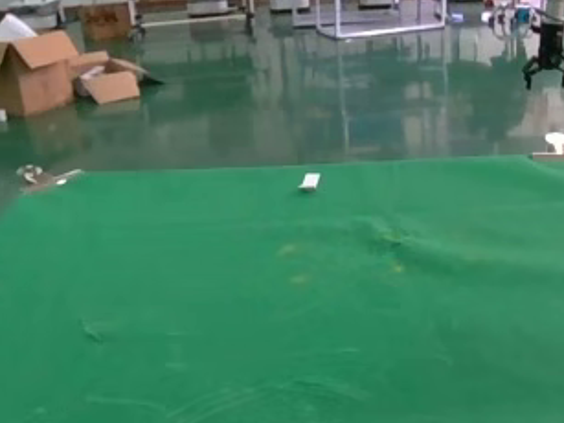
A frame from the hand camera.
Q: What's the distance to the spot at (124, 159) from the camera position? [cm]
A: 321.0 cm.
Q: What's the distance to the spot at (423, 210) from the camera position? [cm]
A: 81.6 cm.
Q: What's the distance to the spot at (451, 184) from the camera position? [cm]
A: 87.9 cm.
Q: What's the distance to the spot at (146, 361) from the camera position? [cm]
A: 60.6 cm.
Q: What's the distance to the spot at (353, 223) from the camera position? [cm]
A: 80.7 cm.
